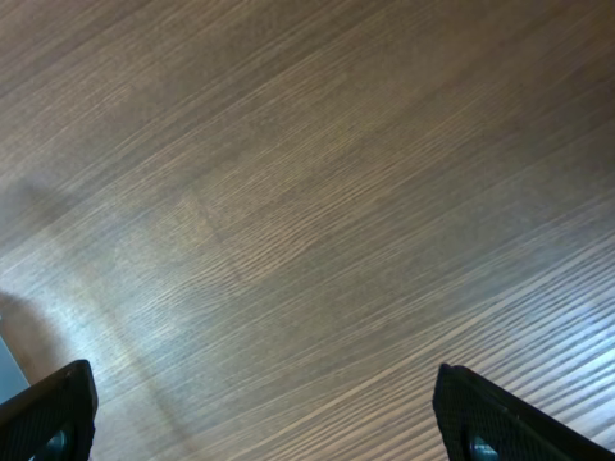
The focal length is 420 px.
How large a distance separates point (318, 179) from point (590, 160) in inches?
8.37

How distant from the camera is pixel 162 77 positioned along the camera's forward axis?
36.2cm

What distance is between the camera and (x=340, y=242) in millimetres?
354

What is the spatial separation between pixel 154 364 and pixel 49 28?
328mm

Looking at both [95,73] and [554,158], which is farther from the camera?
[95,73]

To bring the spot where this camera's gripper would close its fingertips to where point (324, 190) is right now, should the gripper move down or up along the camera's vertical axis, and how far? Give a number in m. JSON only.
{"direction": "up", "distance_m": 0.069}

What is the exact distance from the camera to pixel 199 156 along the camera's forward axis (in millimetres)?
361

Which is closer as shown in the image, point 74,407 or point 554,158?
point 74,407

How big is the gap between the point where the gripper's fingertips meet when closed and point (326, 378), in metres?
0.278

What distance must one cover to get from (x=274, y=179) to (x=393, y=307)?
0.147m

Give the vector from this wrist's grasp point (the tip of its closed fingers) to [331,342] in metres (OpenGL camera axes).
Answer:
(0.027, -0.060, -0.261)

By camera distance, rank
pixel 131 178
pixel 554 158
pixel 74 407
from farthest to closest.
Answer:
pixel 131 178 → pixel 554 158 → pixel 74 407

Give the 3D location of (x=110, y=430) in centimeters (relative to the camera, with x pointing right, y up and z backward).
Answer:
(-18.2, -18.6, -36.9)

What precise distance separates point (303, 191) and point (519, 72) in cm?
19.7

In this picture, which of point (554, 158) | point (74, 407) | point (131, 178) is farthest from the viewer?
point (131, 178)

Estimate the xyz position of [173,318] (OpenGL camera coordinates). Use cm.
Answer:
(-12.0, -7.9, -36.4)

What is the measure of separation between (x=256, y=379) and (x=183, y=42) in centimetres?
30.4

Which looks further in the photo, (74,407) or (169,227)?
(169,227)

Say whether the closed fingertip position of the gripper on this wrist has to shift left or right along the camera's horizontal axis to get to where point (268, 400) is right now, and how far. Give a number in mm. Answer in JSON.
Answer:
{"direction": "left", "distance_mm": 27}

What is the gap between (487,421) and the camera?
3.03 inches

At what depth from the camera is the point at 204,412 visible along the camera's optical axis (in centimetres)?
36.3

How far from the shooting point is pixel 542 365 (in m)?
0.345

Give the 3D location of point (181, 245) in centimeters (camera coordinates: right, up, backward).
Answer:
(-11.3, -1.3, -36.3)

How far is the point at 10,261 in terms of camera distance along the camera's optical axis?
1.228 feet

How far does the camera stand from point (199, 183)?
361 millimetres

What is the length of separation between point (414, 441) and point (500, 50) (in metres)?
0.327

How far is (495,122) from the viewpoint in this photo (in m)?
0.345
